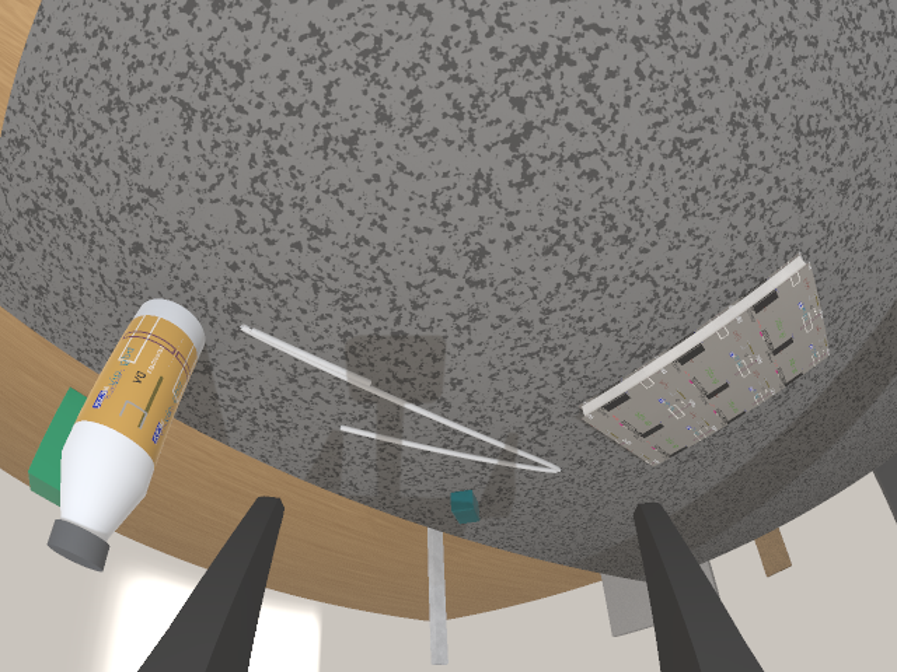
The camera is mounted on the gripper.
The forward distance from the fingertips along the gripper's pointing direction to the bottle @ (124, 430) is 4 cm.
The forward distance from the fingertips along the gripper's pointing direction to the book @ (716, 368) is 15 cm.
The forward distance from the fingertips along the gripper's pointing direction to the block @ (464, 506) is 17 cm.
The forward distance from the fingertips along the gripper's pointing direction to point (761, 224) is 14 cm.
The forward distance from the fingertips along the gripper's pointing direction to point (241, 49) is 10 cm.
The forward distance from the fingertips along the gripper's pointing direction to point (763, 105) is 12 cm.
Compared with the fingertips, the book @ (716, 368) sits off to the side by 18 cm right.
